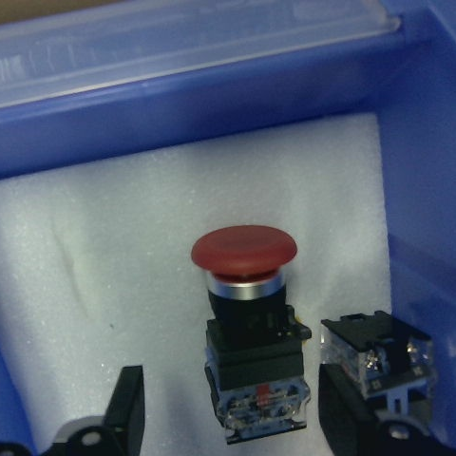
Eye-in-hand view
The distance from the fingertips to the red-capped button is 51 millimeters.
